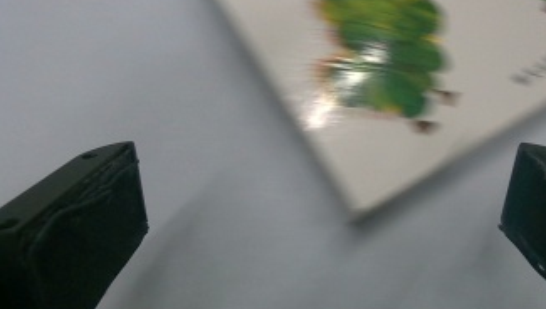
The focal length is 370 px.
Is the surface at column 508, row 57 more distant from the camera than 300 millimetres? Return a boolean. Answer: false
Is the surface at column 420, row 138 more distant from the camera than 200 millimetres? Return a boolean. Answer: false
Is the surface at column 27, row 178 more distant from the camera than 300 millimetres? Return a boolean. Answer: false
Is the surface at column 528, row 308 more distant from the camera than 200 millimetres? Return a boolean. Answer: false
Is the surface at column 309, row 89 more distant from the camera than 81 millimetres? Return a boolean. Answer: true
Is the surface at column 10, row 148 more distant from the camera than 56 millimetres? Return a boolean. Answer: true
